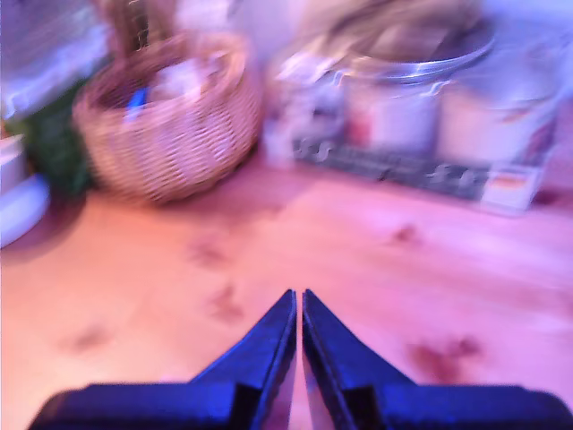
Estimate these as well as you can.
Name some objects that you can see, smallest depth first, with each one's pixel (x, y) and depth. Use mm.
wicker basket: [179, 148], 468 mm
white plant pot: [24, 200], 520 mm

